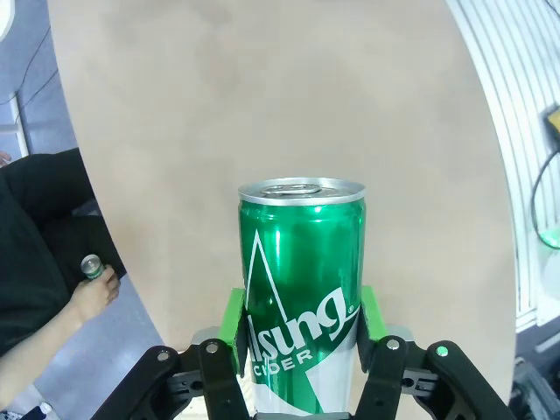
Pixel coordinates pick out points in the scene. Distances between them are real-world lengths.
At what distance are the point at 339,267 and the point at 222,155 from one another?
33.4cm

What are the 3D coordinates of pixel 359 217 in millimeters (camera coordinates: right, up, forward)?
(29, -1, 113)

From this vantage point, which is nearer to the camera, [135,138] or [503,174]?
[503,174]

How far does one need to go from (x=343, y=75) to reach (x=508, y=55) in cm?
37.8

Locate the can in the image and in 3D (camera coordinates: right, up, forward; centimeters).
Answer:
(302,280), at (0.8, -2.3, 10.9)

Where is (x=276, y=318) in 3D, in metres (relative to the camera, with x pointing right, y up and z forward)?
(-0.001, -0.039, 0.114)

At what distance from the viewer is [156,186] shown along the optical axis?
43.9cm

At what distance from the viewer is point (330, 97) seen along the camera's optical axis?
1.240 feet

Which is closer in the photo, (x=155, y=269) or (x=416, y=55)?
(x=416, y=55)

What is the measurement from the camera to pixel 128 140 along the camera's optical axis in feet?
1.407

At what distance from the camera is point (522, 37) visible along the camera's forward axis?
0.411 metres

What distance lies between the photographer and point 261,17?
36.4 cm

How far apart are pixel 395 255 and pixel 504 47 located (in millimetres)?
453

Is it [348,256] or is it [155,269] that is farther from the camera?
[155,269]

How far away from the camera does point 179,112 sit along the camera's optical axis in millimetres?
409

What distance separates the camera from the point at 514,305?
1.330ft

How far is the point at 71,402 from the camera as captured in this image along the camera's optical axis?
1905 mm

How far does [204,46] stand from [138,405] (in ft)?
1.392
